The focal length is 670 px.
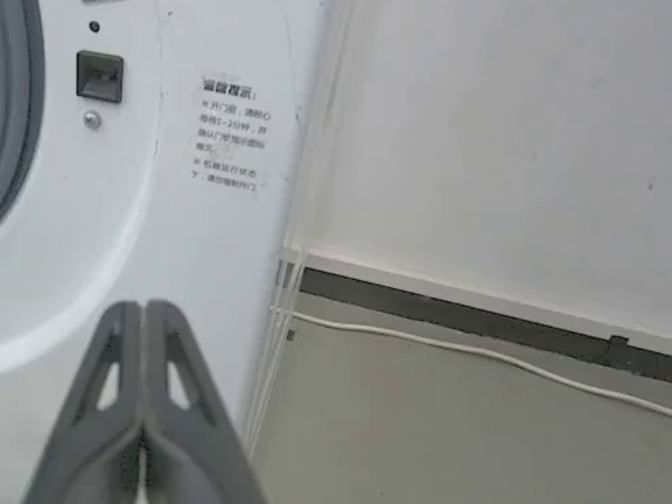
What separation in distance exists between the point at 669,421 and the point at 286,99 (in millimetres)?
784

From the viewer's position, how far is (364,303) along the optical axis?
3.074 feet

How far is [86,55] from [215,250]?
0.371 feet

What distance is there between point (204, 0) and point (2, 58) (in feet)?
0.372

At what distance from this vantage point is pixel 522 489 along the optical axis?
779 mm

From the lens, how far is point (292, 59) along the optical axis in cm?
29.6

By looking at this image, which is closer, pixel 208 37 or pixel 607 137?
pixel 208 37

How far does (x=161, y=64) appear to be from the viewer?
0.983ft

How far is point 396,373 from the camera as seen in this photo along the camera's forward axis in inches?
35.14

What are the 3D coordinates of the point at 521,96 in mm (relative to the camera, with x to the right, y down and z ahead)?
(179, -157, 798)

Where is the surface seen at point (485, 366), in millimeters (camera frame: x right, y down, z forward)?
(184, 148, 938)

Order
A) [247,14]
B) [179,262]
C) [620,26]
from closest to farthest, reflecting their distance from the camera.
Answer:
[247,14], [179,262], [620,26]

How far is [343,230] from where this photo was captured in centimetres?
88.4

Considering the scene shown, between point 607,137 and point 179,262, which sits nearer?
point 179,262

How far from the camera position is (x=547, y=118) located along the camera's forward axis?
2.651 feet

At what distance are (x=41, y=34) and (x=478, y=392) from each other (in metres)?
0.709

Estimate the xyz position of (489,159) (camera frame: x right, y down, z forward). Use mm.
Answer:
(158, -99, 830)

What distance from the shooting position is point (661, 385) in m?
0.936

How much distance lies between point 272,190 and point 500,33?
0.517 meters

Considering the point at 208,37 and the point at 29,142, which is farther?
the point at 29,142

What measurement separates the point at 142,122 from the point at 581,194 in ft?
2.033

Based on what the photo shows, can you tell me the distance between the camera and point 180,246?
33.9 cm

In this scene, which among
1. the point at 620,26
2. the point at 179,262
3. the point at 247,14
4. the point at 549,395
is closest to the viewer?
the point at 247,14
